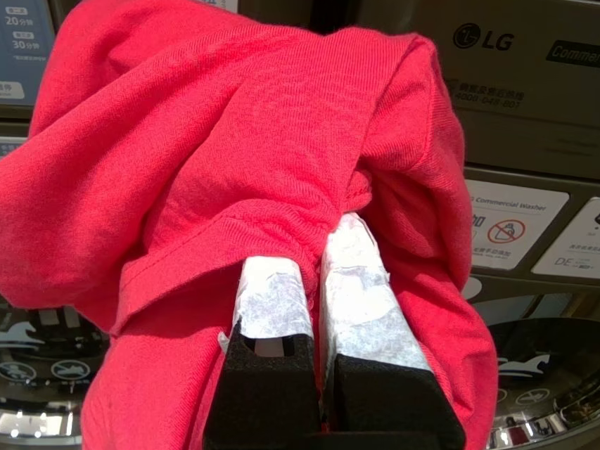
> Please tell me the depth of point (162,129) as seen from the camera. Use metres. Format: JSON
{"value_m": 0.139}
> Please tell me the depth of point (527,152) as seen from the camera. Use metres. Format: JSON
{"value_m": 0.368}
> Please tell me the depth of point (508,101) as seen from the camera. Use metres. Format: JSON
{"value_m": 0.336}
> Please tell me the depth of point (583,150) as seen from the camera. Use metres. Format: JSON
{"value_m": 0.365}
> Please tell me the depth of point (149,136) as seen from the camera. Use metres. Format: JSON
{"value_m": 0.139}
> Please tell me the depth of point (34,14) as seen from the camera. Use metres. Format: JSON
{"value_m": 0.275}
